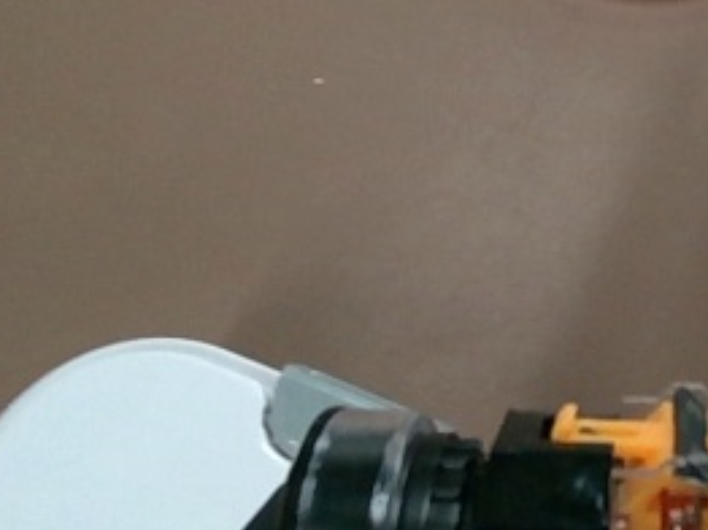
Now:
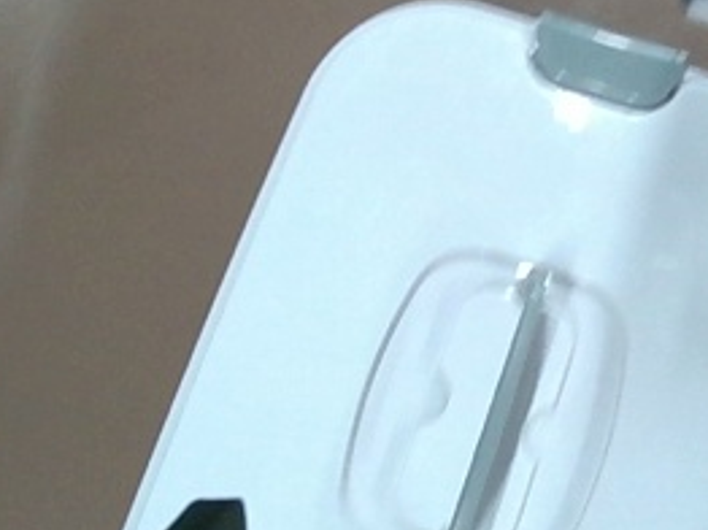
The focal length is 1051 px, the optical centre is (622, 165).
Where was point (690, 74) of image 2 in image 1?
hidden
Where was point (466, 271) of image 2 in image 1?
out of view
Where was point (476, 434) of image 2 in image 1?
out of view
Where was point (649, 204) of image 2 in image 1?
out of view
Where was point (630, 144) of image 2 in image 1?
out of view
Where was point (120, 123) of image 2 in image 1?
out of view
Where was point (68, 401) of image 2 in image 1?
out of view
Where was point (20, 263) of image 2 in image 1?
out of view
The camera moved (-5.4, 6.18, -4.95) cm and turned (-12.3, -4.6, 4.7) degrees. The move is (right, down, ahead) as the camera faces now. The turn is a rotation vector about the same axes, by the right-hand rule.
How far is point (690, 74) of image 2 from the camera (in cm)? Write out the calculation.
In image 1: hidden, so can't triangulate
Depth ≈ 44.9 cm
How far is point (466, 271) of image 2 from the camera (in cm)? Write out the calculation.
In image 1: out of view, so can't triangulate
Depth ≈ 42.4 cm
